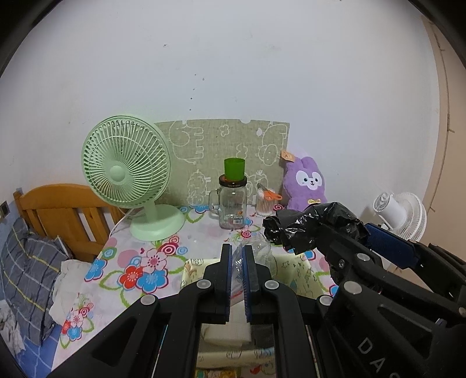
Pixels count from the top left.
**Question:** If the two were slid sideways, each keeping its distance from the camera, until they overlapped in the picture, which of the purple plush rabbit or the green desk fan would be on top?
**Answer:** The green desk fan

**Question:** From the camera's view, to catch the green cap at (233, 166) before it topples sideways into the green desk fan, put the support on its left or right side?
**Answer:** Left

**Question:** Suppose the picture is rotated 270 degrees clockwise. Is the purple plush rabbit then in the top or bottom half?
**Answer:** Top

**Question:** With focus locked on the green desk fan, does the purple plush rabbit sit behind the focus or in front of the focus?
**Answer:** Behind the focus

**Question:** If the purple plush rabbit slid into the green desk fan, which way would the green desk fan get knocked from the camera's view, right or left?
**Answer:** Left

